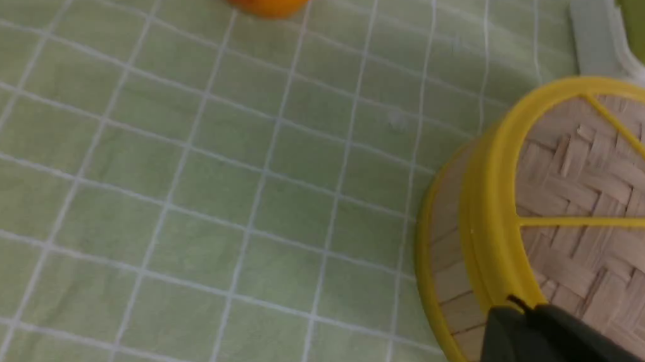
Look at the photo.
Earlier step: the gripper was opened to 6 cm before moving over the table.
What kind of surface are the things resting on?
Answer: They are on a green cloth with a grid of pale lines.
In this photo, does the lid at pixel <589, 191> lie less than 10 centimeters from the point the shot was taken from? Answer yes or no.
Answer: No.
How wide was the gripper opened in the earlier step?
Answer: The gripper was opened to 6 cm.
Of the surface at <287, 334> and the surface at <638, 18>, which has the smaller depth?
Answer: The surface at <287, 334>.
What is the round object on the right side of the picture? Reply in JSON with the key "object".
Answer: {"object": "bamboo steamer basket"}
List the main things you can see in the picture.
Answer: Round woven steamer, orange object, pale grey object, checked cloth, dark gripper tip
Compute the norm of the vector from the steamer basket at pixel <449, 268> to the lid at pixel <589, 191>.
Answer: 8.3 centimeters.
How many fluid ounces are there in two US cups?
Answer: There are 16 US fluid ounces in two US cups.
